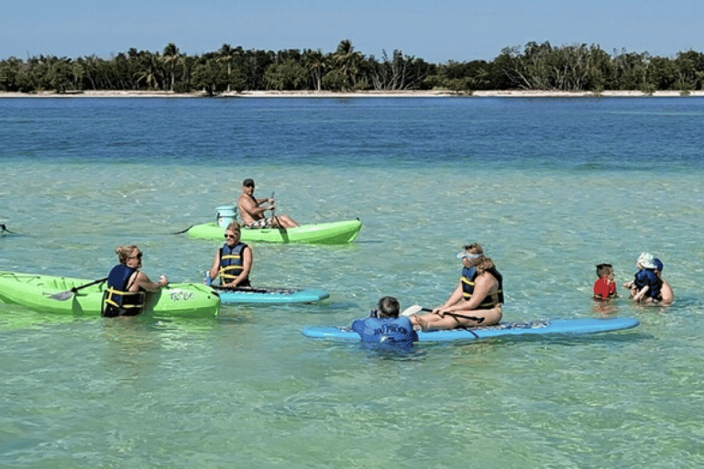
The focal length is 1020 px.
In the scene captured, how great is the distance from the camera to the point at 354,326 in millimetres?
12727

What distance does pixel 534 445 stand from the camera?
995cm

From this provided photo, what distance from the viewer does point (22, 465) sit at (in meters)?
9.42

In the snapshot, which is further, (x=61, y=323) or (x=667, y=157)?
(x=667, y=157)

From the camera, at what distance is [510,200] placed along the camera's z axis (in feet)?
98.0

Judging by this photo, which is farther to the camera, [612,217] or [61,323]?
[612,217]

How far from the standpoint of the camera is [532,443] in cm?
998

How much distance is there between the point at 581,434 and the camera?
10195 millimetres

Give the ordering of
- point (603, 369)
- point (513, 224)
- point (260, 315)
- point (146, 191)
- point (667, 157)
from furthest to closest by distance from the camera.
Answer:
point (667, 157)
point (146, 191)
point (513, 224)
point (260, 315)
point (603, 369)

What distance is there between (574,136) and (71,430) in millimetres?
59268

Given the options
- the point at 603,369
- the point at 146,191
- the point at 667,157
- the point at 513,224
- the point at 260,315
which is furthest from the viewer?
the point at 667,157

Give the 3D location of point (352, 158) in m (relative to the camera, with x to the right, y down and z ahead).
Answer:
(0.02, -3.52, 47.31)

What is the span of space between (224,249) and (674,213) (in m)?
15.2

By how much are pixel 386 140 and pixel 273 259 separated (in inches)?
1705

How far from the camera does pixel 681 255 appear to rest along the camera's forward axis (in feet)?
65.6

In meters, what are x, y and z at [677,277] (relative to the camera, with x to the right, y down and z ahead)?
(5.73, 0.75, 17.86)

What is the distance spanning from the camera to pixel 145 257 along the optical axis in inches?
794

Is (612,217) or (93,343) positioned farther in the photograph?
(612,217)

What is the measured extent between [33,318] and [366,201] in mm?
16425

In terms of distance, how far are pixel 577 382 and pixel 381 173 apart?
28.0m

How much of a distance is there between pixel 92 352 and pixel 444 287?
255 inches

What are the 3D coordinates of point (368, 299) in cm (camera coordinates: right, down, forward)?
(26, 104, 1630)

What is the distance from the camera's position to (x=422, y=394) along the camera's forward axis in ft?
37.2
